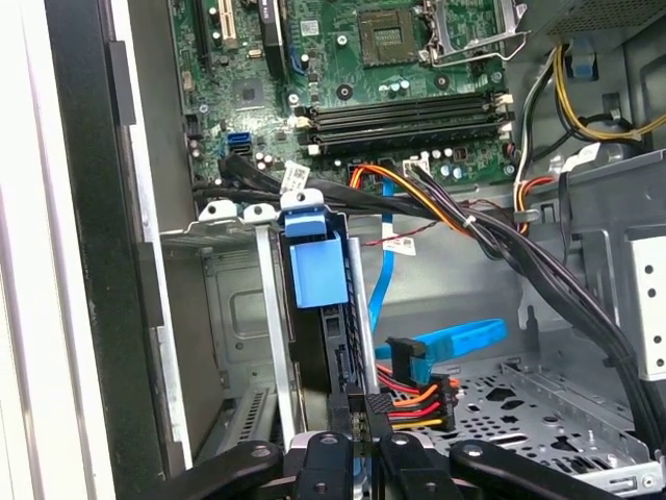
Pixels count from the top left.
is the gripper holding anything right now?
Can't confirm a grip; the jaw tips are up by the lower end of the drive bay area, but contact isn't clear from this view.
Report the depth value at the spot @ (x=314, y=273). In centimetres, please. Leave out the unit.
16.8
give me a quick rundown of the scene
It's the inside of an open desktop PC case, with a green motherboard at the top and a metal drive bay area with blue plastic parts below it. Bundled black cables run across to the right, with blue flat cabling and colored power wires near the perforated metal plate. Black gripper fingers come in from the bottom edge.
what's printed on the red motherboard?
The motherboard is green, not red, and I can't read any print on it.
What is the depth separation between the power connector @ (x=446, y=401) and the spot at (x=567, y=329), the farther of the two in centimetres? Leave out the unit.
10.2
